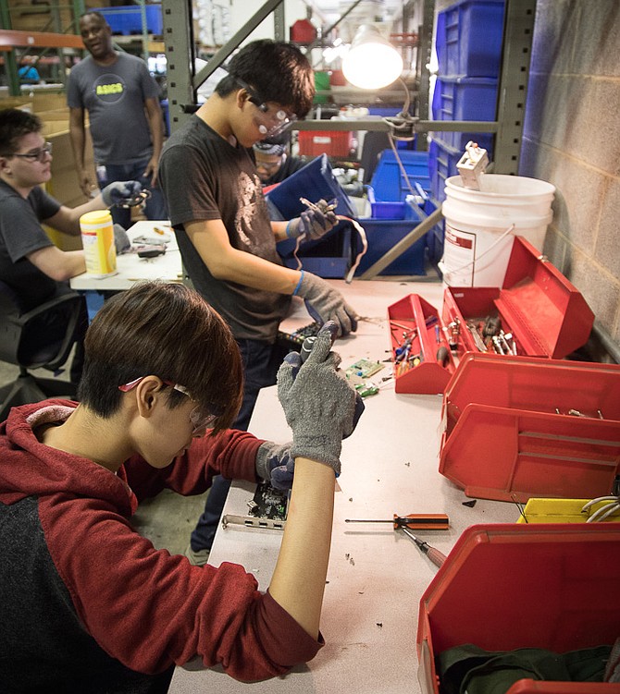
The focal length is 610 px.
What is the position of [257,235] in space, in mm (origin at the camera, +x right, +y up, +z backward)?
(-146, 313, -1712)

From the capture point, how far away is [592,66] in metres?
1.54

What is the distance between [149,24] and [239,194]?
645 cm

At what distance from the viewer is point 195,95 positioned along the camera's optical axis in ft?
6.26

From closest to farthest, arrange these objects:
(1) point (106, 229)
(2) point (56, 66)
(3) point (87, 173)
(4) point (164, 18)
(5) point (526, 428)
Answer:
(5) point (526, 428), (4) point (164, 18), (1) point (106, 229), (3) point (87, 173), (2) point (56, 66)

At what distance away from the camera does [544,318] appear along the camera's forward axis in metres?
1.41

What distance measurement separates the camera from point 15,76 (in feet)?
16.1

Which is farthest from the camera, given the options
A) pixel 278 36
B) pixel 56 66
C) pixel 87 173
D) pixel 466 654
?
pixel 56 66

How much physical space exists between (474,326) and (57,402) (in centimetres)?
104

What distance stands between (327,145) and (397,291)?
2.69 metres

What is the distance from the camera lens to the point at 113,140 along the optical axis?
3.85 meters

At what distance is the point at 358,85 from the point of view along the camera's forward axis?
2.03 m

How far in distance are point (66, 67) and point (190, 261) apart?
6.27 meters

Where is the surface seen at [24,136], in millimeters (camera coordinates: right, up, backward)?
(-1040, 769, -2230)

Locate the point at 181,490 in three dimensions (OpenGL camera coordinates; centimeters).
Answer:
(-24, -27, -113)

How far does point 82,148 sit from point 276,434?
339 cm

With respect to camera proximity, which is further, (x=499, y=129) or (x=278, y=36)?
(x=278, y=36)

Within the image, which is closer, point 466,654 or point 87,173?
point 466,654

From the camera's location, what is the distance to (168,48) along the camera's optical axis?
1.83m

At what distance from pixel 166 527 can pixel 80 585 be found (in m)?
1.41

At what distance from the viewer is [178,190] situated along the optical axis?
4.77ft

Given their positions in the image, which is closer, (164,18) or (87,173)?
(164,18)

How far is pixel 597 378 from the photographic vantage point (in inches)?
44.2
